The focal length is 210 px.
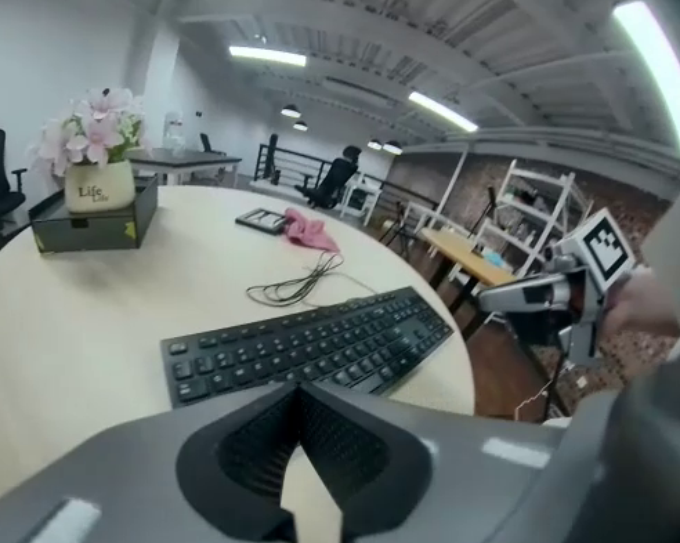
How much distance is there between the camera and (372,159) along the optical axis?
563.5 cm

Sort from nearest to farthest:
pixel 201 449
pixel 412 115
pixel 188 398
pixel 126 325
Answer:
pixel 201 449 → pixel 188 398 → pixel 126 325 → pixel 412 115

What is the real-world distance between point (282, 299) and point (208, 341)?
0.441 feet

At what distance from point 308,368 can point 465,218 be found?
437.1cm

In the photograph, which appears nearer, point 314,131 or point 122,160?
point 122,160

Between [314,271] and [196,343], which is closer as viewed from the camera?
[196,343]

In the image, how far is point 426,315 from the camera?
34.2cm

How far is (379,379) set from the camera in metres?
0.201

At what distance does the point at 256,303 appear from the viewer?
0.835 ft

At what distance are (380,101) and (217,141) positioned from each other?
11.786 feet

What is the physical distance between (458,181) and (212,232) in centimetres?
482.4

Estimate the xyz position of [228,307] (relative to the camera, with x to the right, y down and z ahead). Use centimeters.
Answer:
(-13.6, 4.4, 22.9)

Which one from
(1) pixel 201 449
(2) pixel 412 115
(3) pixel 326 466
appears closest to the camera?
(1) pixel 201 449

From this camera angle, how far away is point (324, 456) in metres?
0.082

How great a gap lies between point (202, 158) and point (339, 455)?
192.0 centimetres

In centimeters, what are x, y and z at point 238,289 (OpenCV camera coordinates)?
(-13.9, 2.4, 26.4)

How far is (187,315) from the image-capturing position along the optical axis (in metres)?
0.191

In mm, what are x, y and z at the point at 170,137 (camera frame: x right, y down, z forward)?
(-2529, -2195, 2296)

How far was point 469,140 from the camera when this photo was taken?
3700 millimetres

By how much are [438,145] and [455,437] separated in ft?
19.036

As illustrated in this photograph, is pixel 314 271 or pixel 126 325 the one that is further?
pixel 314 271

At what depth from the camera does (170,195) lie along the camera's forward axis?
473mm

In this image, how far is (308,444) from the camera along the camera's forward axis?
9.2 cm
